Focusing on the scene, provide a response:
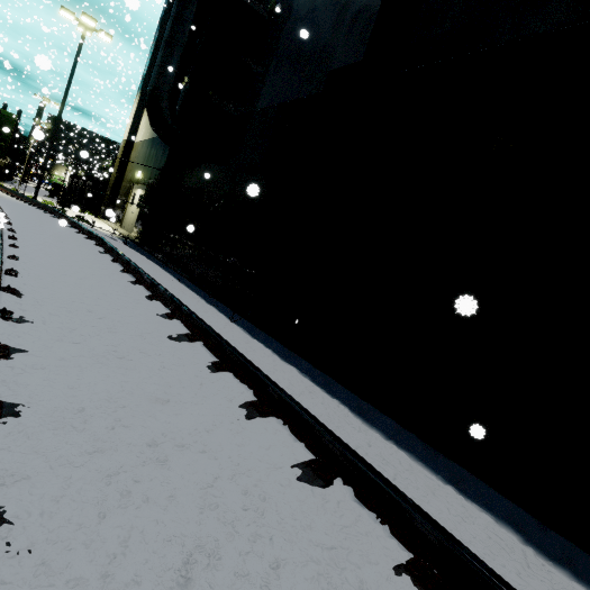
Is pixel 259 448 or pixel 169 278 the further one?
pixel 169 278

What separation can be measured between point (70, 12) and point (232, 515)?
25.6 meters

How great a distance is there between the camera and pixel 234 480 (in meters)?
2.19

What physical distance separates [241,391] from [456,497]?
1.99 metres

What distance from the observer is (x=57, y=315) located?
3.87 meters

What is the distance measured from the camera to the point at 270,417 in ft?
10.0

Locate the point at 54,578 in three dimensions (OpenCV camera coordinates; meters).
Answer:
(-0.83, 0.98, 1.34)

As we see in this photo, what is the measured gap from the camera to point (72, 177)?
118 ft

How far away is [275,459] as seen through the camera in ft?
8.16

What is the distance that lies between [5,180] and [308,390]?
3390 cm

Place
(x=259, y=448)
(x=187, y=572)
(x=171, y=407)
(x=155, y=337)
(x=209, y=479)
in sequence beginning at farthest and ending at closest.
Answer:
(x=155, y=337)
(x=171, y=407)
(x=259, y=448)
(x=209, y=479)
(x=187, y=572)

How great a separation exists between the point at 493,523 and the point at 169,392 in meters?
2.69

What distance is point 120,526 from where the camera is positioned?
163 cm

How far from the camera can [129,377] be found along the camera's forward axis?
3.02 metres

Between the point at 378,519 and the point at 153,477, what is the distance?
1299mm

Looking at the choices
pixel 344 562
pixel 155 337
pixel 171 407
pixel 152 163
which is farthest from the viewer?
pixel 152 163

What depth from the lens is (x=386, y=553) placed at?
1937 millimetres

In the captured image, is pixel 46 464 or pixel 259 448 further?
pixel 259 448

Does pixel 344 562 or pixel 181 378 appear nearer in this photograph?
pixel 344 562

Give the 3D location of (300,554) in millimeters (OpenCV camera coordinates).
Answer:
(33, 1244, 1785)

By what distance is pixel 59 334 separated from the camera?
11.2 ft

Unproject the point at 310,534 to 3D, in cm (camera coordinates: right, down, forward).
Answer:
(9, 123, 191)

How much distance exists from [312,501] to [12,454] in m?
1.57
